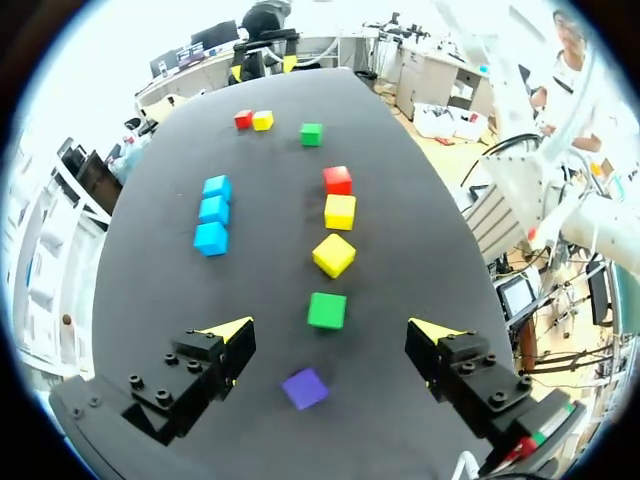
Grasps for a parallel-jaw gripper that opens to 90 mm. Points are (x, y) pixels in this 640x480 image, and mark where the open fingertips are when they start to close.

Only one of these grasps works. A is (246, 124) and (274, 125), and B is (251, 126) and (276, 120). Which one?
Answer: B

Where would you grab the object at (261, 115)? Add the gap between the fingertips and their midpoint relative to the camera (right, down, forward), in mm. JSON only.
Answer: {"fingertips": [[252, 125], [275, 122]], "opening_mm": 53, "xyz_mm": [-136, -247, 366]}

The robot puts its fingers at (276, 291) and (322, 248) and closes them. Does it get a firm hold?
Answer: No

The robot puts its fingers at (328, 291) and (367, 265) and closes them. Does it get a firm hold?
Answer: No

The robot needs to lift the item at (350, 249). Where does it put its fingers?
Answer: [[315, 243], [352, 279]]

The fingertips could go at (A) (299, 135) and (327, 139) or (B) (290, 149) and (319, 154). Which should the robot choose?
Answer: A

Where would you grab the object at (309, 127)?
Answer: [[297, 138], [327, 140]]

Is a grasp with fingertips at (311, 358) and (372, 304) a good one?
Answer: No

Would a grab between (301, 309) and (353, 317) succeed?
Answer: Yes

